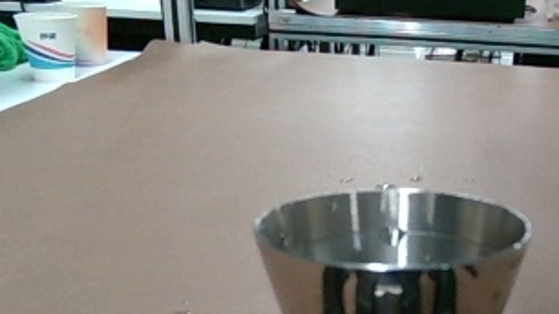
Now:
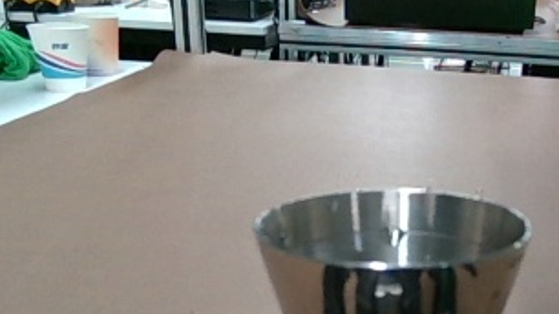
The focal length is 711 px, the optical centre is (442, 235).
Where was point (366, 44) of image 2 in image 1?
[356, 33]
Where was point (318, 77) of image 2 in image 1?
[309, 67]
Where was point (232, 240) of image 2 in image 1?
[224, 229]
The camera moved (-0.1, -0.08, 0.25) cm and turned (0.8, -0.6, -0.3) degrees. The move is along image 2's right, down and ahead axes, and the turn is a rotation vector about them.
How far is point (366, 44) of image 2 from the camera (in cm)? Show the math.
Match in image 1: (356, 33)
Lens distortion: small
Without the rotation = (356, 33) rotated by (-0.8, 0.6, 0.3) degrees = (365, 43)
Parallax in x = 365 - 366 = -1 px, too small to triangulate
Depth by eye: about 174.0 cm
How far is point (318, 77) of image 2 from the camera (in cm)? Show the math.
Match in image 1: (309, 67)
Lens distortion: small
Without the rotation = (309, 67) rotated by (-0.8, 0.6, 0.3) degrees = (318, 77)
Parallax in x = 318 - 318 = 0 px, too small to triangulate
Depth by eye: about 108.9 cm
